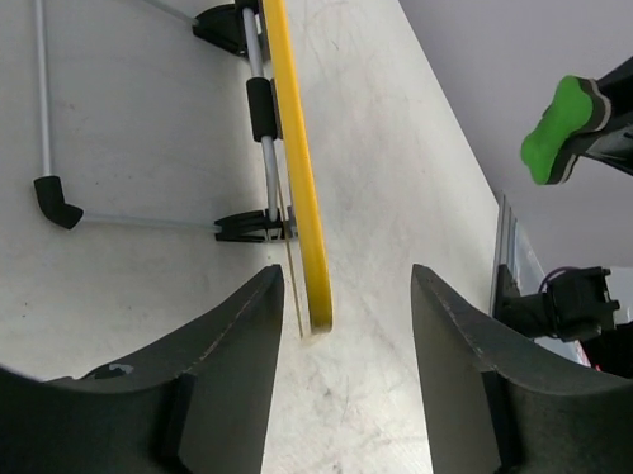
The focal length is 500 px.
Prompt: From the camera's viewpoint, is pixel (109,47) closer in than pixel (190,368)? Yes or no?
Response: No.

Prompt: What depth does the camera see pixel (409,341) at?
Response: 476 mm.

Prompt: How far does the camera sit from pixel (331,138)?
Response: 471 mm.

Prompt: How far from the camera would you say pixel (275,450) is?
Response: 314 mm.

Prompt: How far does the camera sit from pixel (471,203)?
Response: 766 mm.

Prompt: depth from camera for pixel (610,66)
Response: 770 mm.

